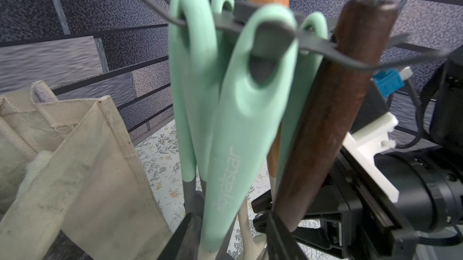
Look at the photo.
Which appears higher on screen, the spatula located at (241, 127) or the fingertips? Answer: The spatula located at (241, 127) is higher in the picture.
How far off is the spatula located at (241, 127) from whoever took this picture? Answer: 51 mm from the camera.
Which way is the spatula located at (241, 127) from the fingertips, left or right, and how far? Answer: Just about 4 mm right.
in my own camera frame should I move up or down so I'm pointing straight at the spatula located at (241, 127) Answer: That's a move up.
